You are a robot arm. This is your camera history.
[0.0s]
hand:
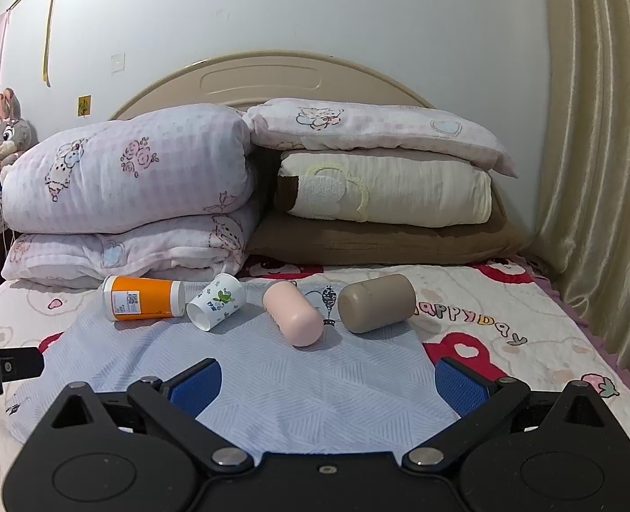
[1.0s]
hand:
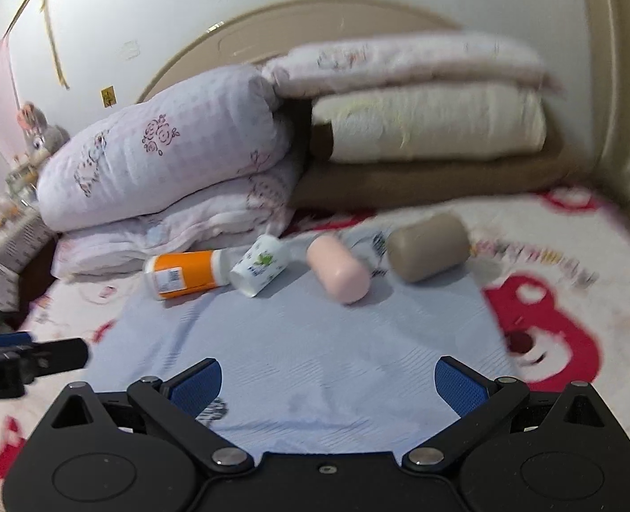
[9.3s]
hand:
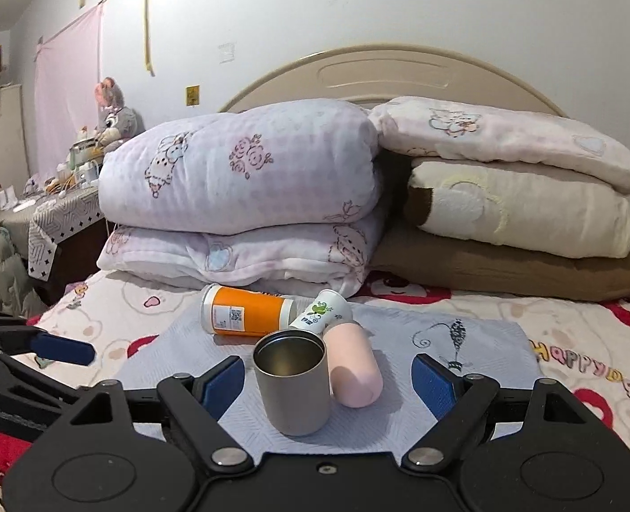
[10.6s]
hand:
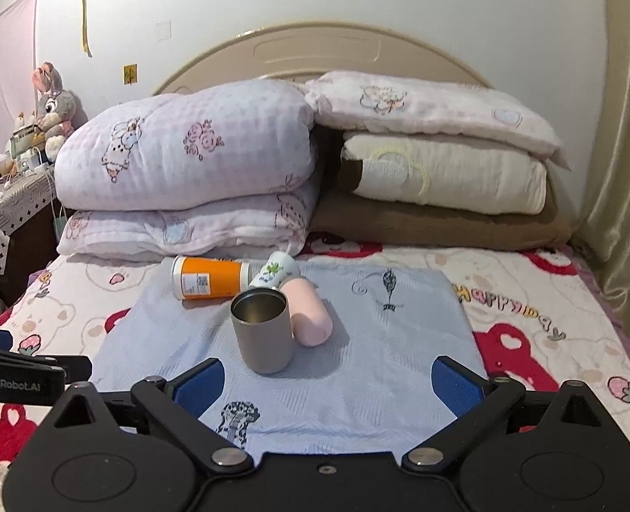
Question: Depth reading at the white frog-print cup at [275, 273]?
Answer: 0.557 metres

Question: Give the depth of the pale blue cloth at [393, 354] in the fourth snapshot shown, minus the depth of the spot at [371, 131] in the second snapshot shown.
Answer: -0.125 metres

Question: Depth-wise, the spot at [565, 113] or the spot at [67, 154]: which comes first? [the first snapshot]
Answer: the spot at [67, 154]

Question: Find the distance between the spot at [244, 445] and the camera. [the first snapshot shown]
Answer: 0.304 metres

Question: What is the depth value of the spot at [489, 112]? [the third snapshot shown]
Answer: 0.584 metres

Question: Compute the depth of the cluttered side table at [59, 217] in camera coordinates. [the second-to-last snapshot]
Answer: 1.002 metres

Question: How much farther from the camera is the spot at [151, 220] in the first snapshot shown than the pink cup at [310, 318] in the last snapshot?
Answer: 0.152 metres

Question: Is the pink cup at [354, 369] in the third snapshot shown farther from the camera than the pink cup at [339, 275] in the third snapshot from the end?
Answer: no

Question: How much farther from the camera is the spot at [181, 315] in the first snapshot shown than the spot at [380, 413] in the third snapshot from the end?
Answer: 0.222 metres

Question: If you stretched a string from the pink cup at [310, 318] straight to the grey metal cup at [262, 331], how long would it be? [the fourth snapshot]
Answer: 0.093 metres

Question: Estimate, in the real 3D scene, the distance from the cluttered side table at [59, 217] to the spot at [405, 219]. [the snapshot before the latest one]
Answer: 1.233 metres

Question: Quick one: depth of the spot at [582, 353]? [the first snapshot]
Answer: 0.445 metres

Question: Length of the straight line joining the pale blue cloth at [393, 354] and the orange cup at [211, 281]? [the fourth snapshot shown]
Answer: 0.327 metres

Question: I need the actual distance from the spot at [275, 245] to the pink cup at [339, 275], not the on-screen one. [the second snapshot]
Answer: 0.130 metres

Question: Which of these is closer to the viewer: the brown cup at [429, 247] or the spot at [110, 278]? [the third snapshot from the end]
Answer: the brown cup at [429, 247]

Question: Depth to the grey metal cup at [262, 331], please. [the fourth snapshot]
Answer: 0.394 metres

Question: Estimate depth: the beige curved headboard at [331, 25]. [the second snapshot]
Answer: 0.843 metres

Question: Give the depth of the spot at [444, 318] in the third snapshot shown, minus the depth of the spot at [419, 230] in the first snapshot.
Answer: -0.223 metres

